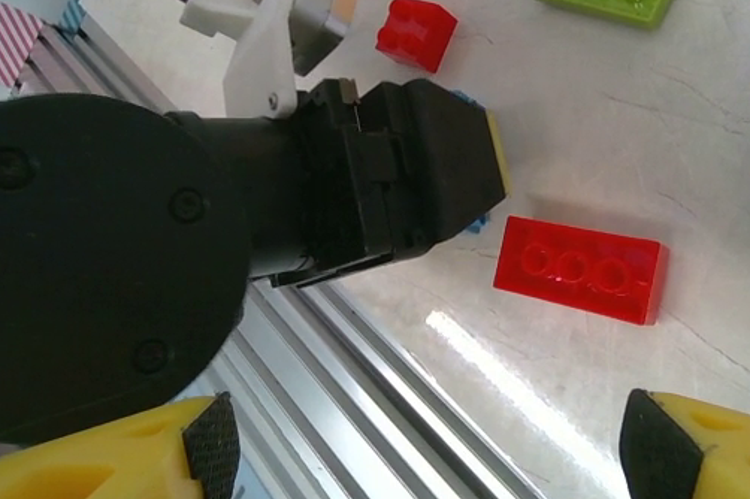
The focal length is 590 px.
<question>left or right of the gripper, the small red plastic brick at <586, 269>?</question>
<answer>right</answer>
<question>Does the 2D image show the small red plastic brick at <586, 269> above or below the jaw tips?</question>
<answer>above</answer>
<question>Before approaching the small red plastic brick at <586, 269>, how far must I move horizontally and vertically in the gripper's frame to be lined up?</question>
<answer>right 0.064 m, down 0.053 m</answer>
